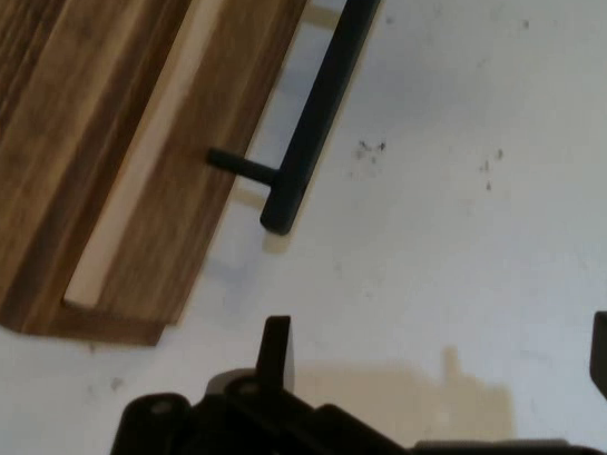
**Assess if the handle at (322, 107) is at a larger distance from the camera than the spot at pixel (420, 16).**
No

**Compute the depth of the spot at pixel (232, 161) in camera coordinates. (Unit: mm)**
About 364 mm from the camera.

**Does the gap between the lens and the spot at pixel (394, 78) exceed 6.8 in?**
Yes

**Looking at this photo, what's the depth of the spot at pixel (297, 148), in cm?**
Estimated at 35.5 cm.

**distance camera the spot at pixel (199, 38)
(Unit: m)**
Estimated at 0.325 m.

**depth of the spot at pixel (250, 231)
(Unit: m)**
I'd say 0.423 m.

